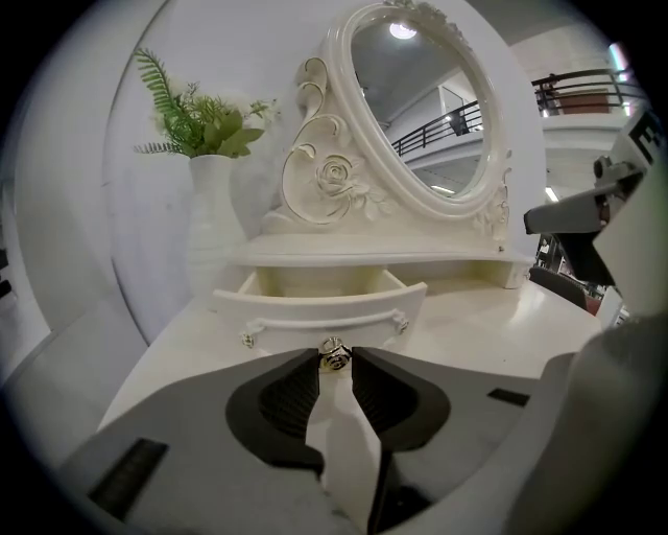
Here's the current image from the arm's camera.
Which has the lower depth value, the surface at (233, 329) or the surface at (241, 158)?
A. the surface at (233, 329)
B. the surface at (241, 158)
A
Compute the depth of the surface at (340, 316) in camera coordinates.
A. 0.064 m
B. 0.040 m
C. 0.103 m
C
Next, the distance between the surface at (304, 123) and the surface at (252, 159).
A. 0.105 m
B. 0.211 m
A
How far off is the surface at (311, 155) from whoever took this picture?
A. 0.144 m
B. 0.219 m
C. 0.334 m
D. 0.508 m
B
Can you measure the surface at (233, 329) to the surface at (340, 316)?
A. 0.178 m
B. 0.040 m
C. 0.085 m
C
From this vantage point, how far off is the surface at (304, 123)?
A. 0.943 m
B. 0.432 m
C. 2.058 m
D. 0.198 m
D
How far from the camera would you say the surface at (252, 159) is?
A. 0.451 m
B. 0.106 m
C. 0.219 m
D. 0.928 m
C
Estimate how far the surface at (311, 155) lies from the surface at (257, 218) in the physical scene.
A. 0.140 m
B. 0.248 m
A
